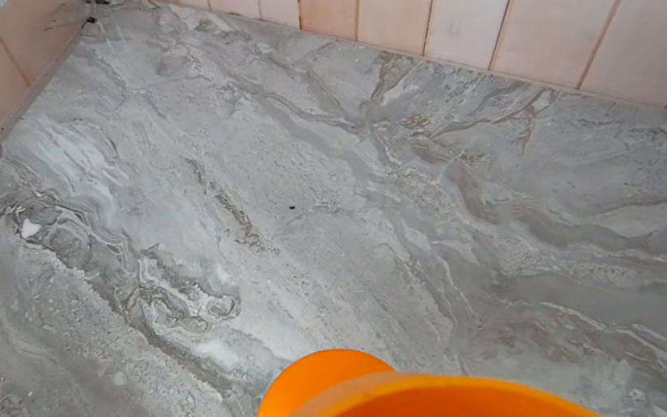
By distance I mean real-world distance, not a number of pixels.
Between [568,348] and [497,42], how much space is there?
0.274 meters

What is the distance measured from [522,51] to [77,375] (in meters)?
0.477

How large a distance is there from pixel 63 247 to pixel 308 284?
229 millimetres

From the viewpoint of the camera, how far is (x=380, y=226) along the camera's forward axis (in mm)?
462

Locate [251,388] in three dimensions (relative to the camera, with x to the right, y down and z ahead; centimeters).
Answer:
(-6.3, 12.7, 39.4)

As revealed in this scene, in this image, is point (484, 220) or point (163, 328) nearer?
point (163, 328)

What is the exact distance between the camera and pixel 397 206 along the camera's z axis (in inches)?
18.55

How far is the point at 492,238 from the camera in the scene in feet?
1.489

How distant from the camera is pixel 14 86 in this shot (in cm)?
61.2

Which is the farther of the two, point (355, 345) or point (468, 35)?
point (468, 35)

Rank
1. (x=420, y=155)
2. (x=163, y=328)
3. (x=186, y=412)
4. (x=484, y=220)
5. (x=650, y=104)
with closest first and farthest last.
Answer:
(x=186, y=412) < (x=163, y=328) < (x=484, y=220) < (x=420, y=155) < (x=650, y=104)

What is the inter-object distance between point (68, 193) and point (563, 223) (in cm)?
43.3

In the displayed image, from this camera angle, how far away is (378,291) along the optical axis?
1.416 ft

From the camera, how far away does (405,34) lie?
578 mm

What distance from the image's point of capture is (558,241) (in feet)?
1.480

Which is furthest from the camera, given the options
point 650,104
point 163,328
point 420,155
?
point 650,104

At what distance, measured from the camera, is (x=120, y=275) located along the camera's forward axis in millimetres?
444

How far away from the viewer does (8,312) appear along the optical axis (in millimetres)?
428

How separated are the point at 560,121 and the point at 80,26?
0.524 meters

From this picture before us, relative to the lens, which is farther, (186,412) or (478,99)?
(478,99)

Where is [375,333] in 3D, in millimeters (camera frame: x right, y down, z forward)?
(28, 89, 414)

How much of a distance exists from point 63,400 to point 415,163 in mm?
347

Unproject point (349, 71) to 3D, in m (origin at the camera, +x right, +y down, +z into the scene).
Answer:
(0.010, -0.126, 0.553)
